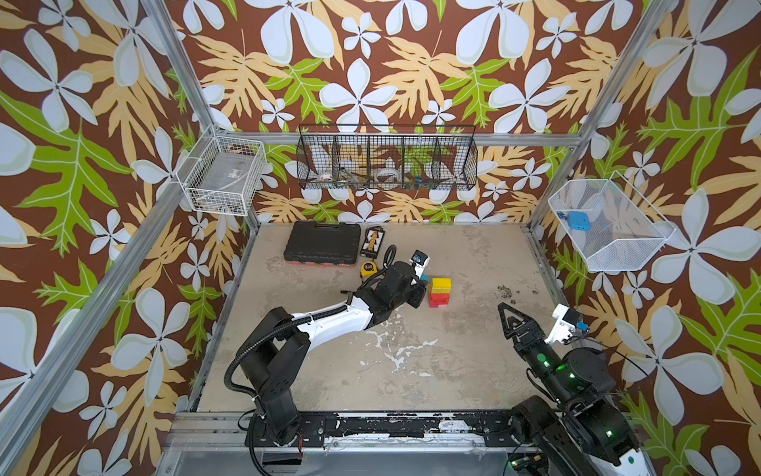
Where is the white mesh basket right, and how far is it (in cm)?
(613, 227), 83.0 cm
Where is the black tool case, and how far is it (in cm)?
(314, 243), 110.5 cm
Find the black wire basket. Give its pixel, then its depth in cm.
(358, 156), 100.6 cm
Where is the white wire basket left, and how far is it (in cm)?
(222, 174), 86.9 cm
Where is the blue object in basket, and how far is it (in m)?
(577, 219), 0.878 m
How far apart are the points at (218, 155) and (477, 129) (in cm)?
83.2
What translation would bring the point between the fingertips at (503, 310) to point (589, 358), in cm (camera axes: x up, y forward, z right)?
-4.5, -18.0, 6.8
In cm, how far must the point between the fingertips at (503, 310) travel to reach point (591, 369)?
21.2
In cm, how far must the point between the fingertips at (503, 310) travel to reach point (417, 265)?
22.6
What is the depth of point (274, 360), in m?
0.460
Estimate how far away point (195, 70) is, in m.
0.809
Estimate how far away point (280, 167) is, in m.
1.051
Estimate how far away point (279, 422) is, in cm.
61.6
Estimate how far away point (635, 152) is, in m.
0.761
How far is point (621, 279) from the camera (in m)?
0.800
